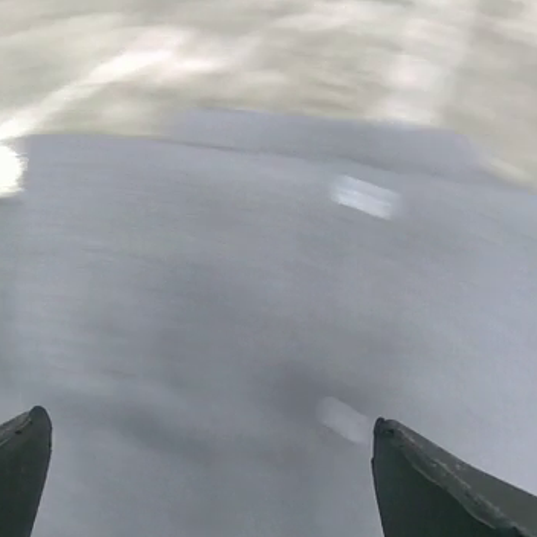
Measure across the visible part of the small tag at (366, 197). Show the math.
Actual size: about 3.2 cm
Edges: (333, 187), (397, 208)
Size in the image = sqrt((397 - 333)^2 + (208 - 187)^2) = 67 px
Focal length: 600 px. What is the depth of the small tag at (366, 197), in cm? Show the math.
Depth = focal length * actual size / size in the image = 600 * 3.2 / 67 = 28.7 cm
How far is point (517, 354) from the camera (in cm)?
29.8
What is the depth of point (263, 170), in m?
0.256
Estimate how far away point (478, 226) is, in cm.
28.3
